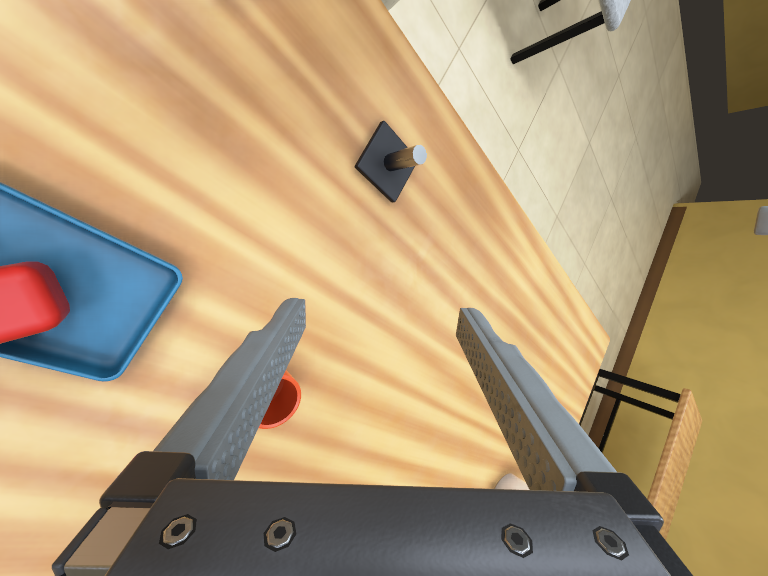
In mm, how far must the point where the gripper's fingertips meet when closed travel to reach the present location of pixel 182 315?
183

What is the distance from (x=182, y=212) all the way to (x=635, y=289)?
12.996 ft

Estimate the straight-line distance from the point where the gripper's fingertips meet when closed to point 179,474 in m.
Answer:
0.113

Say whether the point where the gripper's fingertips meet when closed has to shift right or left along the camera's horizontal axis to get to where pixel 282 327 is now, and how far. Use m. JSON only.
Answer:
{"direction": "left", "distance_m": 0.042}

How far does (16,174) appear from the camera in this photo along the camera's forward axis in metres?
0.191

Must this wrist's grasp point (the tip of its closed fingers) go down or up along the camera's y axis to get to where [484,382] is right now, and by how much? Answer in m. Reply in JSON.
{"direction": "down", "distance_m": 0.022}

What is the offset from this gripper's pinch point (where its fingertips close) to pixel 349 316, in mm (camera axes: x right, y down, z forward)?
(-37, 16, 179)

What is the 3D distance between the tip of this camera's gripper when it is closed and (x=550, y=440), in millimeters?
99

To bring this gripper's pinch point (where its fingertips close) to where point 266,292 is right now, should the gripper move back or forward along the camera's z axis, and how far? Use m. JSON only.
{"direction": "forward", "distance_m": 0.122}

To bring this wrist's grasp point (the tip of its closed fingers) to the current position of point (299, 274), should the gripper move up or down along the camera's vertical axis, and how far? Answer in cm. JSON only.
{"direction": "up", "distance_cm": 2.9}

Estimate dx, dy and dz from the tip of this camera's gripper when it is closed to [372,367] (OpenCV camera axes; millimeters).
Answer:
(-13, 80, 209)

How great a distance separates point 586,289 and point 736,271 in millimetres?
1651

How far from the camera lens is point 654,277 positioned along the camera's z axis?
3.250 metres

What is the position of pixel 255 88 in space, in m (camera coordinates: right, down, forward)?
(-0.106, -0.164, 0.259)

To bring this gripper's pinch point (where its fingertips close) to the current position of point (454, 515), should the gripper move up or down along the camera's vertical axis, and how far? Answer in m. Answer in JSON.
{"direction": "down", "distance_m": 0.022}

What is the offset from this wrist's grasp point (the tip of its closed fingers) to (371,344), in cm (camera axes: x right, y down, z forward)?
(-1.4, 5.1, 20.3)

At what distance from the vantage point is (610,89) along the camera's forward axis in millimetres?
2187

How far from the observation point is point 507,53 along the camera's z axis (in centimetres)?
151.5

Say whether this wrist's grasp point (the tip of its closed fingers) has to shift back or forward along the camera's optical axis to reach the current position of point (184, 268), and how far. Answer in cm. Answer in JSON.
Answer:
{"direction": "forward", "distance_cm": 8.2}

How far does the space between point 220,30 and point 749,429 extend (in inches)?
149.67
